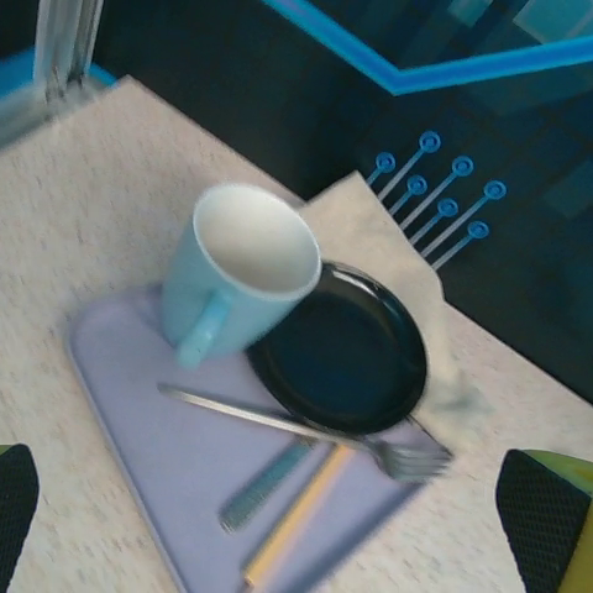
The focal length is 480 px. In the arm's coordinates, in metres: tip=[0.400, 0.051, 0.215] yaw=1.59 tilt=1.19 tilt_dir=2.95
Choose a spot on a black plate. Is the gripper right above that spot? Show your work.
Black plate: at (342, 363)
Spot straight below the gripper: (77, 589)
Error right in the picture ≈ 0.159 m
Error up in the picture ≈ 0.161 m
Picture right, in the arm's axes = (cos(yaw), sin(yaw)) = (cos(1.59), sin(1.59)) = (-0.019, 1.000)
Picture up, in the arm's axes = (-sin(yaw), cos(yaw)) = (-1.000, -0.019)
Move = error right * picture right + error up * picture up = 0.159 * (-0.019, 1.000) + 0.161 * (-1.000, -0.019) = (-0.164, 0.156) m
New position = tip + move = (0.400, 0.051) + (-0.164, 0.156) = (0.236, 0.207) m
Distance to move = sqrt((-0.164)^2 + 0.156^2) = 0.226 m
Lined up (within 0.02 m)? 0.226 >= 0.02, so no
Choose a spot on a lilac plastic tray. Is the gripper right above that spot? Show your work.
Lilac plastic tray: at (187, 456)
Spot straight below the gripper: (77, 589)
Error right in the picture ≈ 0.048 m
Error up in the picture ≈ 0.074 m
Picture right, in the arm's axes = (cos(yaw), sin(yaw)) = (cos(1.59), sin(1.59)) = (-0.019, 1.000)
Picture up, in the arm's axes = (-sin(yaw), cos(yaw)) = (-1.000, -0.019)
Move = error right * picture right + error up * picture up = 0.048 * (-0.019, 1.000) + 0.074 * (-1.000, -0.019) = (-0.075, 0.047) m
New position = tip + move = (0.400, 0.051) + (-0.075, 0.047) = (0.325, 0.098) m
Distance to move = sqrt((-0.075)^2 + 0.047^2) = 0.089 m
Lined up (within 0.02 m)? 0.089 >= 0.02, so no
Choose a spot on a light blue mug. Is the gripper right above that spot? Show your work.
Light blue mug: at (247, 262)
Spot straight below the gripper: (77, 589)
Error right in the picture ≈ 0.049 m
Error up in the picture ≈ 0.175 m
Picture right, in the arm's axes = (cos(yaw), sin(yaw)) = (cos(1.59), sin(1.59)) = (-0.019, 1.000)
Picture up, in the arm's axes = (-sin(yaw), cos(yaw)) = (-1.000, -0.019)
Move = error right * picture right + error up * picture up = 0.049 * (-0.019, 1.000) + 0.175 * (-1.000, -0.019) = (-0.176, 0.046) m
New position = tip + move = (0.400, 0.051) + (-0.176, 0.046) = (0.224, 0.097) m
Distance to move = sqrt((-0.176)^2 + 0.046^2) = 0.182 m
Lined up (within 0.02 m)? 0.182 >= 0.02, so no
